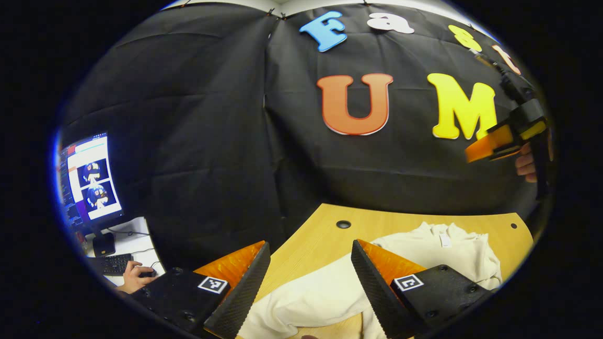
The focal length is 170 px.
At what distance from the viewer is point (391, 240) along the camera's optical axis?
0.398 m

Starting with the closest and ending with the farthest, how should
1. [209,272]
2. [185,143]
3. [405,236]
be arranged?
[209,272]
[405,236]
[185,143]

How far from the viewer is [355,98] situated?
1.892 ft

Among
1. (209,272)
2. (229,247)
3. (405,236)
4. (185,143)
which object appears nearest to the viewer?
(209,272)

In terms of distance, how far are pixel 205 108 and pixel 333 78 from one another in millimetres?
550

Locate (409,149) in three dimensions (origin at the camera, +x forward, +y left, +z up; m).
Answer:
(0.511, -0.391, 0.085)

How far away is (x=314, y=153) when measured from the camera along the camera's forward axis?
695 mm

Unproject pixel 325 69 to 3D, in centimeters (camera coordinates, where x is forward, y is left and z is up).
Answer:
(60.3, -9.4, 49.8)

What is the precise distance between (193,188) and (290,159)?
46.2 cm

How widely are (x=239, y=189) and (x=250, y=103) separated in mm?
445

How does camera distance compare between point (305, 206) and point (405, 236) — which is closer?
point (405, 236)

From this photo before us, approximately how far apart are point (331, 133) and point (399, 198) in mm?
404

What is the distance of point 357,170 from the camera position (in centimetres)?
62.7

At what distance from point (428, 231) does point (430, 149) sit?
0.331 metres

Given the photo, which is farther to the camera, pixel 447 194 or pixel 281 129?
pixel 281 129

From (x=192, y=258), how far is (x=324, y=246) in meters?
0.693

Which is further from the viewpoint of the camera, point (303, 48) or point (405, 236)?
point (303, 48)

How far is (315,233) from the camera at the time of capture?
1.669 feet

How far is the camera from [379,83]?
513mm

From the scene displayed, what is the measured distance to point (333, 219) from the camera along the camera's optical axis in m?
0.594

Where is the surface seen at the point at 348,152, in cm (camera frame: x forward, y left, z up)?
(62.9, -18.4, 7.5)

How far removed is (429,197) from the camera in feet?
1.648

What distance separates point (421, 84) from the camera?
0.421 metres
